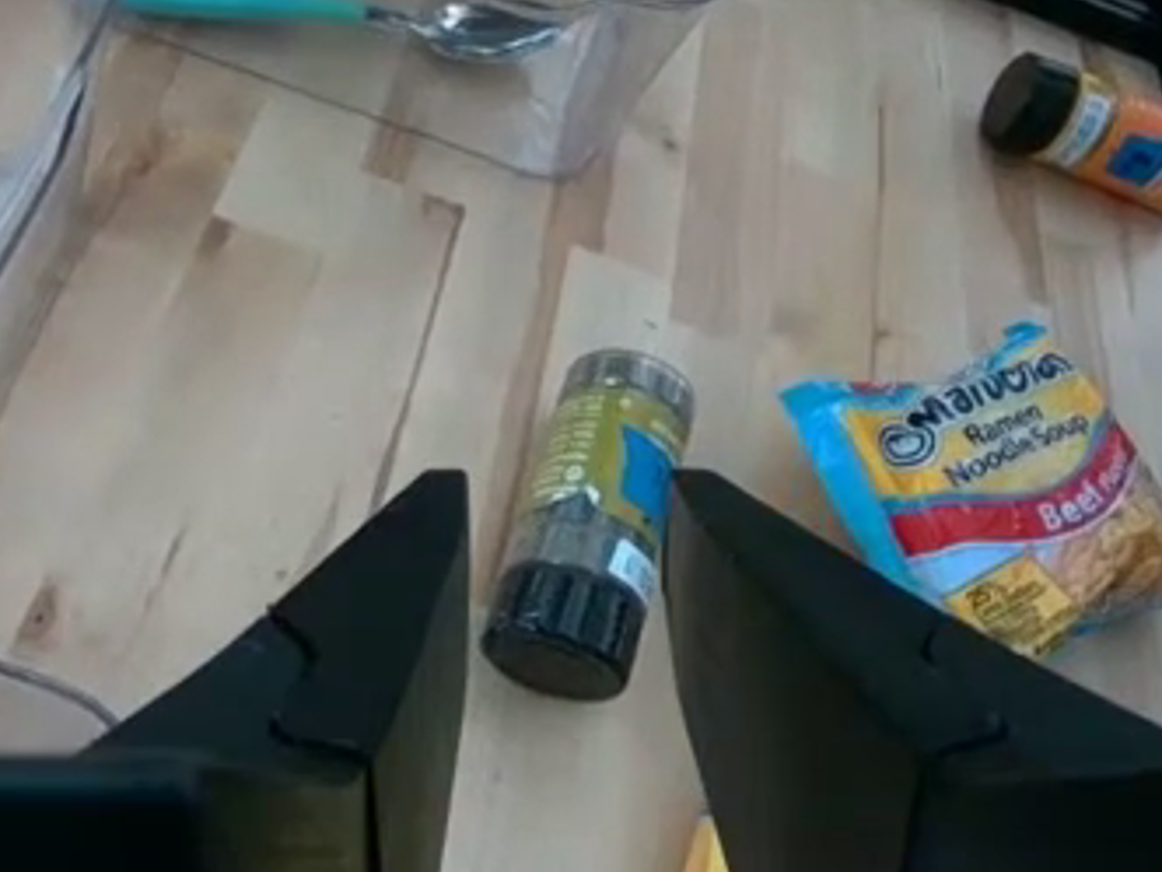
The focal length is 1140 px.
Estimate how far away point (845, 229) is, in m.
0.497
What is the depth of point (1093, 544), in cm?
37.9
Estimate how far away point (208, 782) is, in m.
0.035
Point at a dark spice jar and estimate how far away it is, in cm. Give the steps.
Pixel: (593, 516)
Edge pixels: (548, 691), (638, 352)
Apparent size = sqrt((638 - 548)**2 + (691 - 352)**2) = 351 px
Real size ~ 10.9 cm
Depth = focal length * real size / apparent size = 1140 * 10.9 / 351 = 35.4 cm
